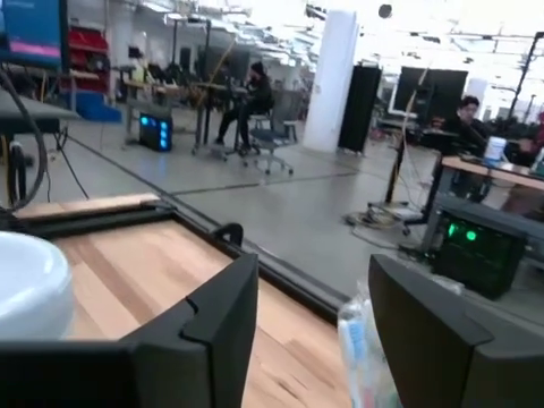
Checking point x=319, y=257 against point x=138, y=217, the farther from the camera turns out to be point x=319, y=257.
As the crow flies, point x=520, y=237 to point x=494, y=68 is 280 cm.
The scene depth at point x=35, y=34 is 87 cm.
The real-world distance between point x=88, y=20 and point x=138, y=217 is approximately 587 cm.
Between point x=520, y=237 and point x=88, y=20, the one more in the foreground is point x=520, y=237.
The depth of point x=494, y=68 is 432 cm.
Seen from the camera, point x=87, y=116 lies at a depth of 586 cm.
